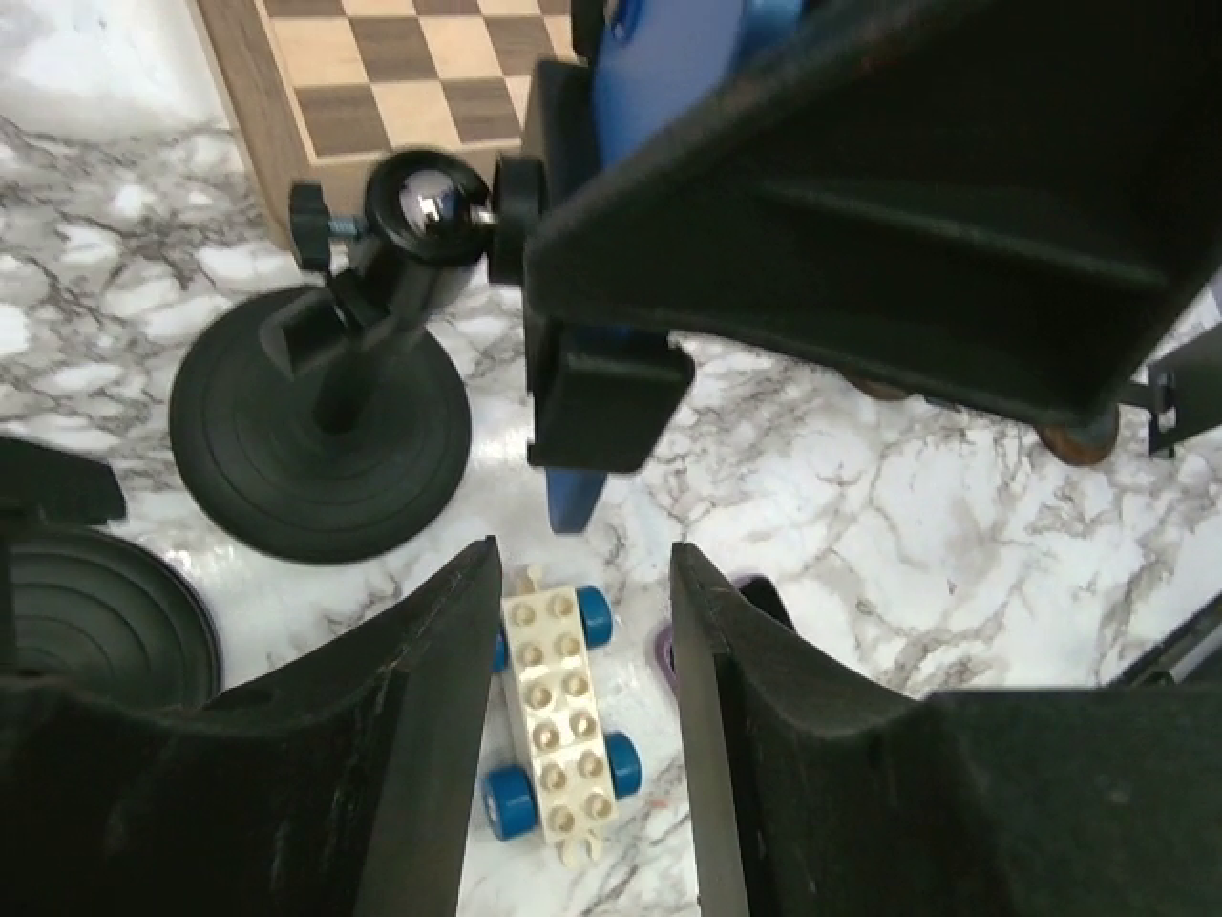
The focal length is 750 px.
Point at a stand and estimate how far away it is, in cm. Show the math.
Location: (319, 415)
Edge pixels: (196, 343), (451, 363)
Size in pixels = √((451 - 196)² + (363 - 343)²) = 256 px
Real size ≈ 9.5 cm
Distance = focal length · real size / size in pixels = 750 · 9.5 / 256 = 27.8 cm
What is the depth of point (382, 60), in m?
0.314
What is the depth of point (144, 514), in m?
0.270
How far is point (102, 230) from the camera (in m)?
0.280
